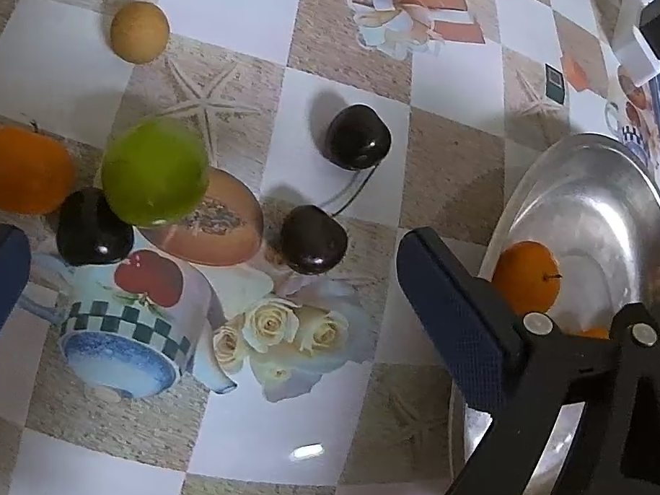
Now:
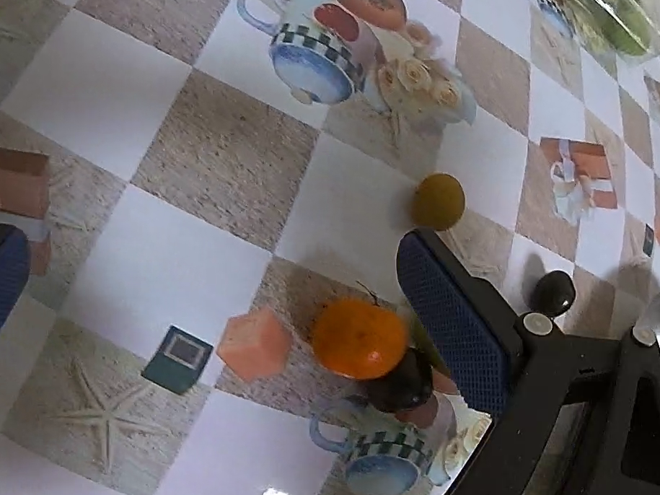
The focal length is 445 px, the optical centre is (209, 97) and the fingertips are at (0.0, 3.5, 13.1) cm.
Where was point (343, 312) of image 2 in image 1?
out of view
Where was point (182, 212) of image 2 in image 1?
out of view
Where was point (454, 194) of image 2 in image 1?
[149, 22]
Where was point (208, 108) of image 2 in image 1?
out of view
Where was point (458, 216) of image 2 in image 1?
[164, 46]
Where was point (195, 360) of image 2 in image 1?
out of view
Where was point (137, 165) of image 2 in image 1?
out of view
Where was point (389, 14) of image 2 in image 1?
out of view
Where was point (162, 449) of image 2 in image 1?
out of view
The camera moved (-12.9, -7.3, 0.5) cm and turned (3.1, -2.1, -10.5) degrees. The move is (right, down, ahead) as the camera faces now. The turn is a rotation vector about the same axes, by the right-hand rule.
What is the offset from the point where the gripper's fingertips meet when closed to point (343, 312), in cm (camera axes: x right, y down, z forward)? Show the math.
In image 1: out of view, so can't triangulate
Depth by eye ≈ 14.8 cm
Right of the camera ≈ 5.0 cm
Down from the camera ≈ 8.1 cm
Offset = (right, down, depth) − fingertips = (5.0, 8.1, 14.8) − (0.0, 3.5, 13.1) = (5.0, 4.6, 1.7) cm
Would the fingertips close on that exact spot? no
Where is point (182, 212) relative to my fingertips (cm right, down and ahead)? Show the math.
In image 1: out of view, so can't triangulate
Depth by eye ≈ 17.9 cm
Right of the camera = (x − centre x) × depth ÷ focal length = (182 − 209) × 17.9 ÷ 445 = -1.1 cm
Down from the camera = (y − centre y) × depth ÷ focal length = (212 − 97) × 17.9 ÷ 445 = 4.6 cm
Offset = (right, down, depth) − fingertips = (-1.1, 4.6, 17.9) − (0.0, 3.5, 13.1) = (-1.1, 1.1, 4.8) cm
Would the fingertips close on that exact spot? no
